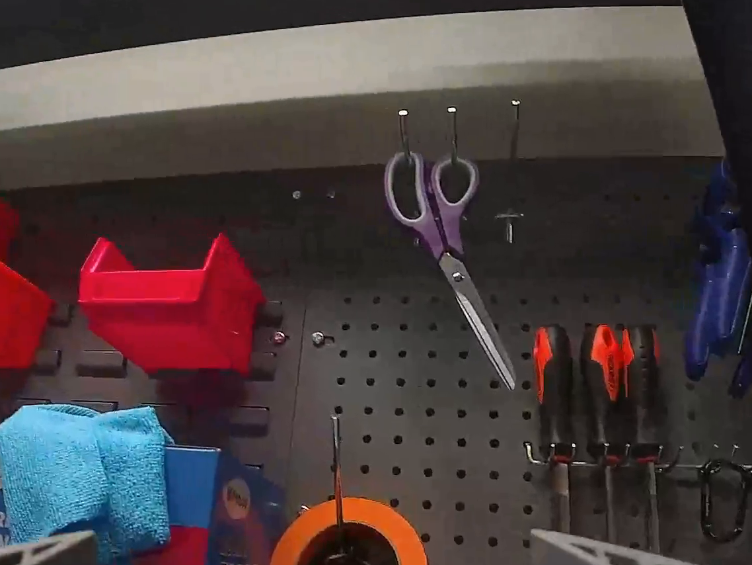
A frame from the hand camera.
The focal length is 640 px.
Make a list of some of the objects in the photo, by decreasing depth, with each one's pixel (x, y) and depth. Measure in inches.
purple handled scissors: [437, 222]; 19.0 in
red plastic bin: [203, 318]; 18.2 in

